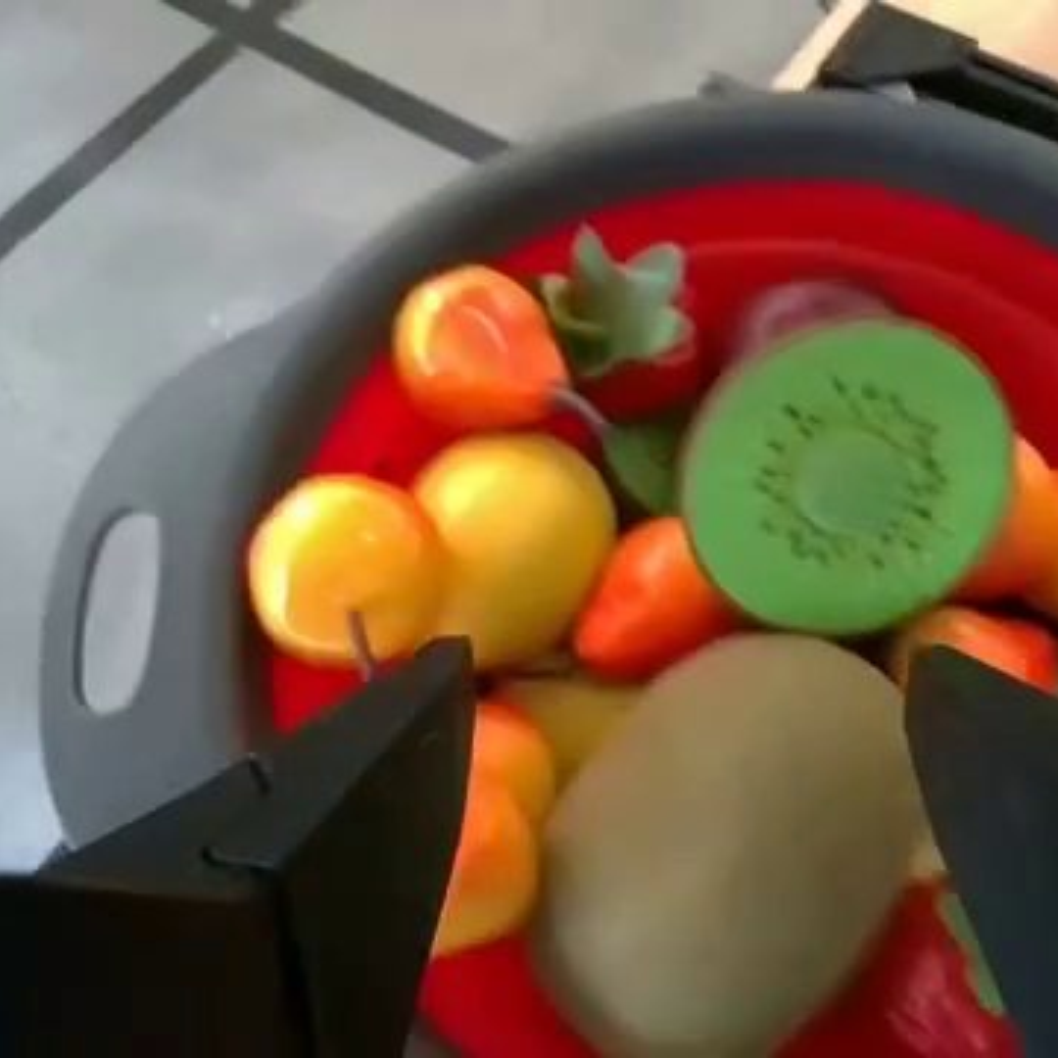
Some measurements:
Q: After a horizontal flip (left swapped with right), which half of the image would the whole kiwi located at x=727, y=809 be in, right or left?
A: left
Q: Which edge of the photo, left or right, is the half kiwi located at x=844, y=480 nearer to?
A: right
Q: Reading the image from its top edge downward, does the half kiwi located at x=844, y=480 come after the whole kiwi located at x=727, y=809?
A: no
Q: Which half of the photo could be discarded by mistake without losing the whole kiwi located at x=727, y=809, left or right?
A: left
Q: Does the half kiwi located at x=844, y=480 fall inside the right half of the frame?
A: yes
